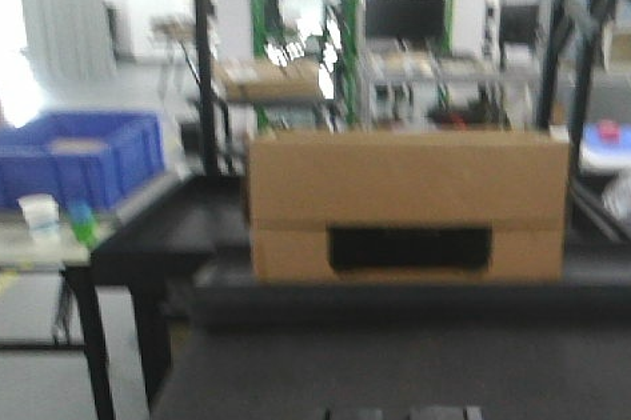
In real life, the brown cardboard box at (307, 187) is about 442 millimeters long.
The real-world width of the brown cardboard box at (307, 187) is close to 214 millimeters.
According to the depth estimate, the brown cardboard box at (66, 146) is 1666 millimeters from the camera.
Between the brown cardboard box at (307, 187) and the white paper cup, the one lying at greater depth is the white paper cup.
